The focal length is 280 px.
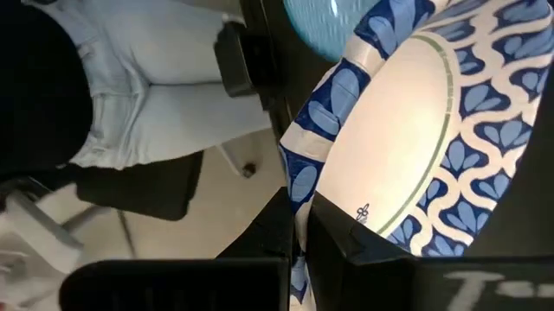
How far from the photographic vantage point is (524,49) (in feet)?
0.43

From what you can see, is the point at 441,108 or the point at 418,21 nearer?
the point at 418,21

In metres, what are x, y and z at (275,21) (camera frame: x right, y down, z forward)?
(0.002, -0.116, 0.241)

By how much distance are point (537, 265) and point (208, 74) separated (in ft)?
1.95

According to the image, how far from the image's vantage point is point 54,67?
1.374ft

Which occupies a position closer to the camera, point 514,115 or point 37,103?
point 514,115

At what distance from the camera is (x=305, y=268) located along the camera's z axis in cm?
9.1

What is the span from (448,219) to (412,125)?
0.06m

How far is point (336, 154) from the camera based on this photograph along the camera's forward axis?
0.14 m

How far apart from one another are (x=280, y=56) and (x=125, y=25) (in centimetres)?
42.2

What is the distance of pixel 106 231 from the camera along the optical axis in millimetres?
1627

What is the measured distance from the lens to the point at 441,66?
14.1 cm

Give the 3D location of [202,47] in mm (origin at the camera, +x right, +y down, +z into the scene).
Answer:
(-141, -215, 559)

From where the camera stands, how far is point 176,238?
140.4 centimetres

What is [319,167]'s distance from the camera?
0.280 ft

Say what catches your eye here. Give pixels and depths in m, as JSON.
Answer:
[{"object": "white blue-rimmed bowl", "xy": [415, 137], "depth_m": 0.161}]

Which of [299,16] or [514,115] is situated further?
[299,16]

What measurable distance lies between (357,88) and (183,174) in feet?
2.01
